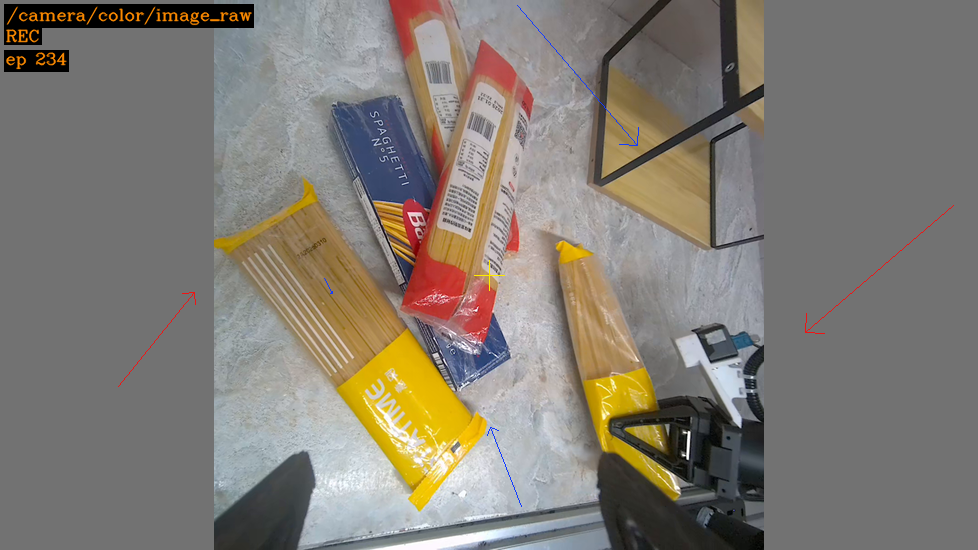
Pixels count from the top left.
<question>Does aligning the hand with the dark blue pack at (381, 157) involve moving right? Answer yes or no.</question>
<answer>no</answer>
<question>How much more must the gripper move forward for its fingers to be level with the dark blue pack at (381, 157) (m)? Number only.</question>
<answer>0.235</answer>
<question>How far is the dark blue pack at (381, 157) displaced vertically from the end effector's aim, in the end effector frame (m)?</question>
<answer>0.060 up</answer>
